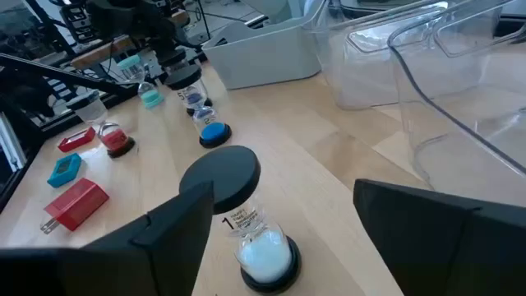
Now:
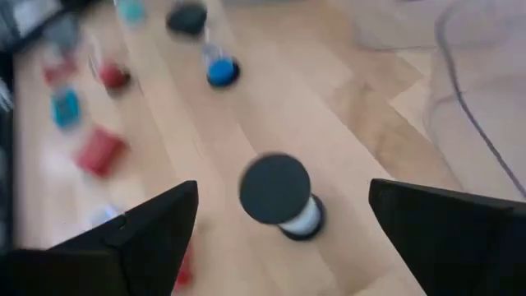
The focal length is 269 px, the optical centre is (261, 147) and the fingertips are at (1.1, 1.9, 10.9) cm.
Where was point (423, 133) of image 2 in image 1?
[412, 172]
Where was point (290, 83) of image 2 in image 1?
[277, 140]
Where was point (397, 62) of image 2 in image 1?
[377, 116]
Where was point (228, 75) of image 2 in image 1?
[219, 135]
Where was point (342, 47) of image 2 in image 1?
[326, 110]
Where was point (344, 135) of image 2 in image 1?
[327, 179]
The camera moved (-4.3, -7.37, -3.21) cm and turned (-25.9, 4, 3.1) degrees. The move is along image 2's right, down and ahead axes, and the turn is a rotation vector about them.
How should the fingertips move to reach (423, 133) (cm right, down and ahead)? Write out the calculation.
Match in image 1: (412, 172)
Lens distortion: small
Corrected for the turn = (412, 172) rotated by (25.9, -4, -3.1) degrees = (395, 39)
Parallax in y = 39 - 133 = -94 px
Pixels from centre = 39 - 147 = -108 px
Depth = (focal length · move down - pixels from centre · move ahead) / parallax = (269 · (-7.37) - (-108) · (-3.21)) / (-94) = (-1982.53 - 346.68) / (-94) = -2329.21 / (-94) = 24.8 cm
Right of the camera ≈ 15.1 cm
Down from the camera ≈ -1.3 cm
Offset = (right, down, depth) - fingertips = (15.1, -1.3, 24.8) - (1.1, 1.9, 10.9) = (14.0, -3.2, 13.9) cm
Between the fingers? no
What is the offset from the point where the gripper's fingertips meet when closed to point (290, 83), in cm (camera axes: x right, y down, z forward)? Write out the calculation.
Match in image 1: (277, 140)
Lens distortion: small
Corrected for the turn = (277, 140) rotated by (25.9, -4, -3.1) degrees = (255, 7)
Parallax in y = 7 - 83 = -76 px
Pixels from centre = 7 - 147 = -140 px
Depth = (focal length · move down - pixels from centre · move ahead) / parallax = (269 · (-7.37) - (-140) · (-3.21)) / (-76) = (-1982.53 - 449.4) / (-76) = -2431.93 / (-76) = 32.0 cm
Right of the camera = (x - centre x) · depth / focal length = (290 - 261) · 32.0 / 269 = 3.4 cm
Down from the camera = (y - centre y) · depth / focal length = (83 - 147) · 32.0 / 269 = -7.6 cm
Offset = (right, down, depth) - fingertips = (3.4, -7.6, 32.0) - (1.1, 1.9, 10.9) = (2.3, -9.5, 21.1) cm
Between the fingers? no
